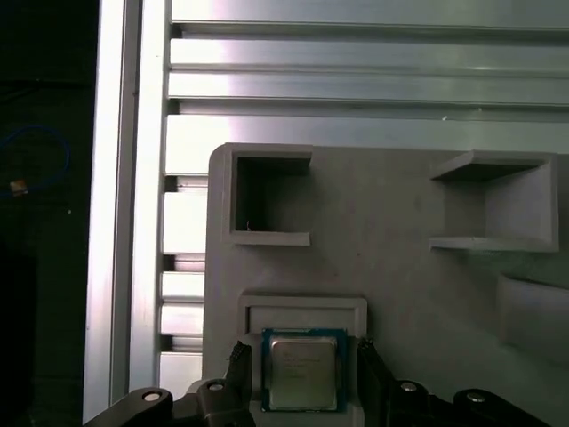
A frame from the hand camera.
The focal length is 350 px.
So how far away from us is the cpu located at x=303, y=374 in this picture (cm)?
Close to 15.3 cm.
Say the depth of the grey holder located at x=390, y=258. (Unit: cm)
Approximately 16.9 cm.
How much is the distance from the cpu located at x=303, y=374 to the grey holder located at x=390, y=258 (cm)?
About 6.7 cm.
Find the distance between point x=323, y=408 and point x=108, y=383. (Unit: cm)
Just about 10.7 cm.
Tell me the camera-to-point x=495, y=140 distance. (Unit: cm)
That's 17.8 cm.
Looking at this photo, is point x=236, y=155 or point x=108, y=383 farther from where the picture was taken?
It's point x=108, y=383.
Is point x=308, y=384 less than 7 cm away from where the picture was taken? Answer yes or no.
No.
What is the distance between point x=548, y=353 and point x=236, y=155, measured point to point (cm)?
Roughly 14.6 cm in a straight line.
